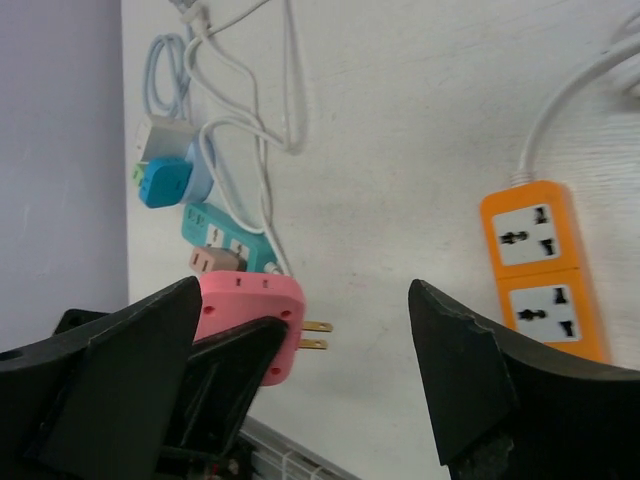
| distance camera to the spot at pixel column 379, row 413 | 36.2 cm |
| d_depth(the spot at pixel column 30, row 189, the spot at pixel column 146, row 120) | 18.9 cm |
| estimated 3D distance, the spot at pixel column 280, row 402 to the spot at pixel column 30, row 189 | 55.0 cm |
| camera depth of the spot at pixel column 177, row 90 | 55.9 cm |
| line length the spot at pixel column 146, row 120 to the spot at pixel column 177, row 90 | 12.8 cm |
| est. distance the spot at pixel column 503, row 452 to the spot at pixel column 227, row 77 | 50.8 cm |
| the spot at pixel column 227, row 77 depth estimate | 49.0 cm |
